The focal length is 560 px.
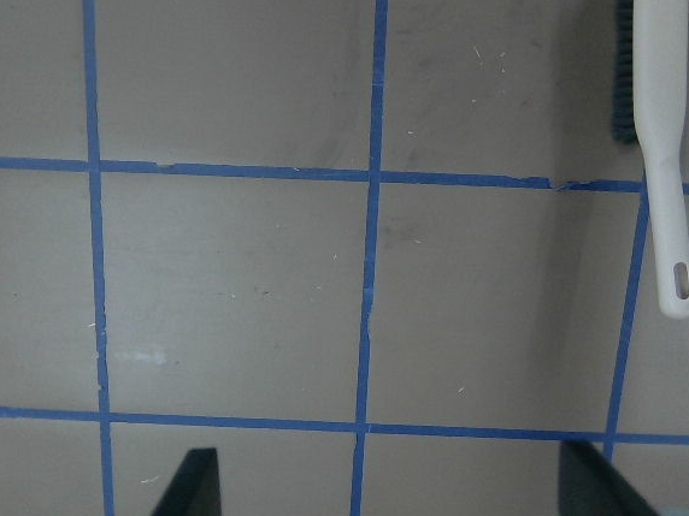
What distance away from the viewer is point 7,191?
0.489 m

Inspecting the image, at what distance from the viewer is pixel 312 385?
0.526 metres

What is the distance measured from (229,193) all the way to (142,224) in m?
0.083

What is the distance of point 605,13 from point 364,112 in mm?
211

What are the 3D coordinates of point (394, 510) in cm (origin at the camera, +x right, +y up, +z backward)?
(4.9, -25.0, -55.3)

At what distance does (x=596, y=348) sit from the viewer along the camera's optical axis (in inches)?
20.29

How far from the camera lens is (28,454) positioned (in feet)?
1.785

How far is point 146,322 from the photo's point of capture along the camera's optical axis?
51.4 cm

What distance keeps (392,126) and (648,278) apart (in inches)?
10.52

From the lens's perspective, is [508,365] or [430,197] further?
[508,365]

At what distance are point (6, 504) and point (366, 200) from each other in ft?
1.544

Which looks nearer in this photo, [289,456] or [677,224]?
[677,224]

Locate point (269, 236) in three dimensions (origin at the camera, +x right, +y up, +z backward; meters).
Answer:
(-0.067, 0.019, -0.496)

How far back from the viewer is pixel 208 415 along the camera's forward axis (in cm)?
53.3

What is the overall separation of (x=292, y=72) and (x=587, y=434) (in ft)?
1.411

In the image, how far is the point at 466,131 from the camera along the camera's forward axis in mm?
476

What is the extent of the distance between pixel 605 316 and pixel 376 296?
0.209 metres

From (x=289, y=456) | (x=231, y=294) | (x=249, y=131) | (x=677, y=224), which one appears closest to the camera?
(x=677, y=224)

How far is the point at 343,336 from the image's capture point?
1.690ft

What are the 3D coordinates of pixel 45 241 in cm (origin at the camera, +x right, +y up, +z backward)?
(-26.8, 1.5, -49.9)

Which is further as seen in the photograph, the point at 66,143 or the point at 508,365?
the point at 508,365

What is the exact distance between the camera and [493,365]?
519 mm

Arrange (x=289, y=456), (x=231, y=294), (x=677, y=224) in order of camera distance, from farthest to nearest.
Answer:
1. (x=289, y=456)
2. (x=231, y=294)
3. (x=677, y=224)
